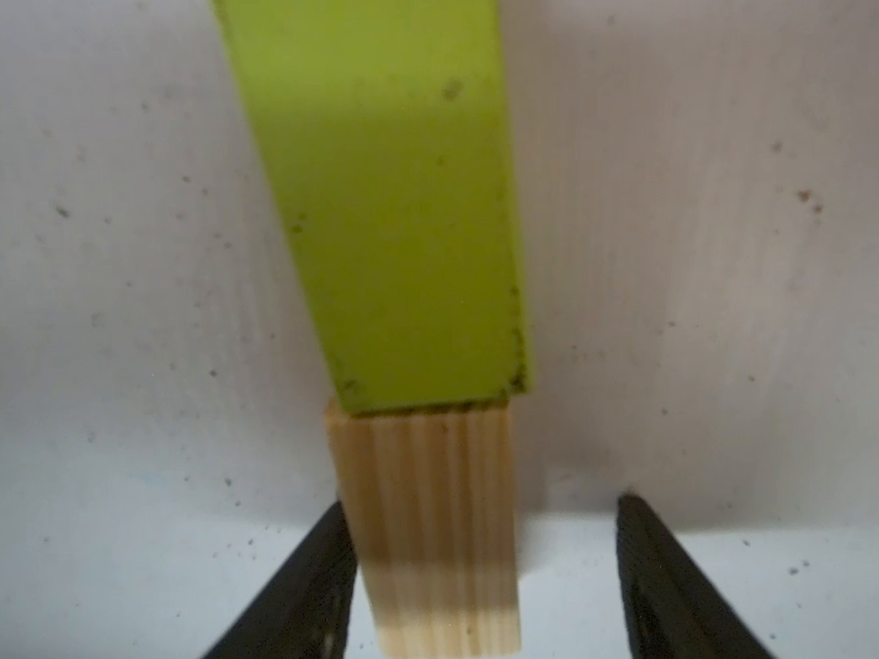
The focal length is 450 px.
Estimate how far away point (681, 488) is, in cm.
9.8
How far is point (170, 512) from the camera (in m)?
0.095
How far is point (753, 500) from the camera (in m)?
0.099
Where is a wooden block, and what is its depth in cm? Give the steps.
Pixel: (427, 463)
Opposite edges: (350, 531), (515, 525)
Size in pixels = sqrt((515 - 350)^2 + (531 - 525)^2) = 165 px
Physical size ≈ 2.8 cm
Distance from the camera = focal length * physical size / size in pixels = 450 * 2.8 / 165 = 7.6 cm
